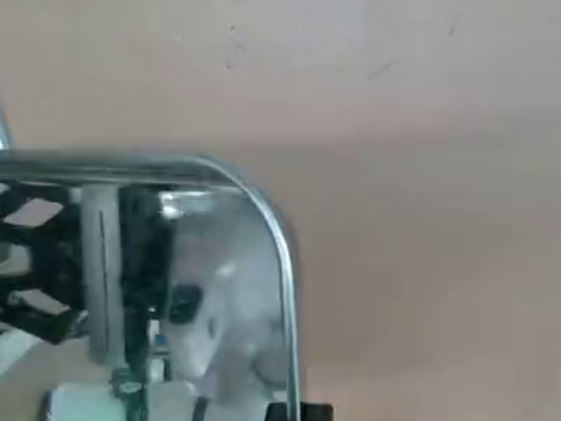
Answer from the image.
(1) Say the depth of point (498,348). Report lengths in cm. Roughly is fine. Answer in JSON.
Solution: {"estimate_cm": 57}
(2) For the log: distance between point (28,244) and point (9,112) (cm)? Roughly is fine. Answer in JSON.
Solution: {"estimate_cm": 19}
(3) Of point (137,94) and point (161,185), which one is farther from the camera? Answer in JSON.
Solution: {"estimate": "point (137,94)"}
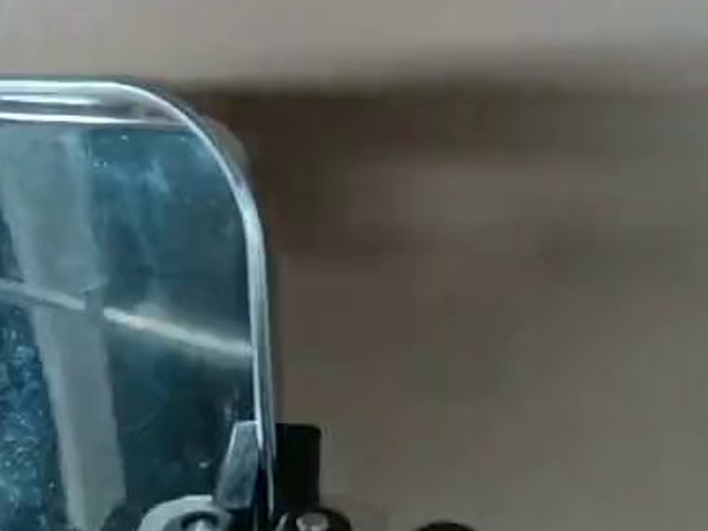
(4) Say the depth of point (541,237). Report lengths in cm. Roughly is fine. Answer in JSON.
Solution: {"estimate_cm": 23}
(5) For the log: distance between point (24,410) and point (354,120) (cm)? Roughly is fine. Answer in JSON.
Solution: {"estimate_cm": 13}
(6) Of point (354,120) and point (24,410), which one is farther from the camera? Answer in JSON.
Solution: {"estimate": "point (354,120)"}
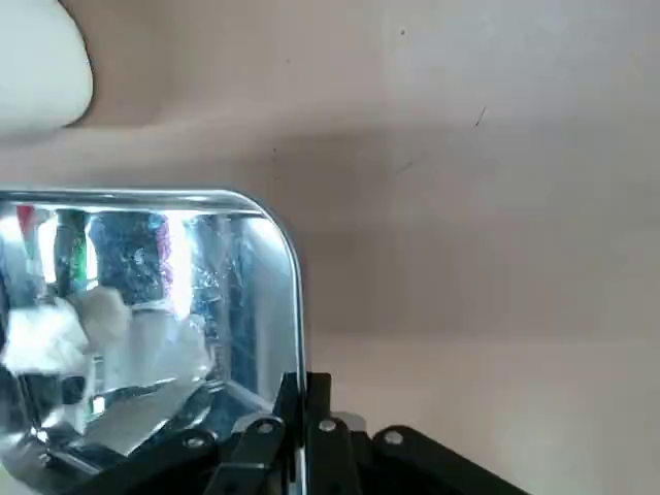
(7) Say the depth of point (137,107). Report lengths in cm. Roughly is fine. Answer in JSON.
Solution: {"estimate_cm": 40}
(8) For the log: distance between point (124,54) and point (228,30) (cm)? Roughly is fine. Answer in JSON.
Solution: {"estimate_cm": 11}
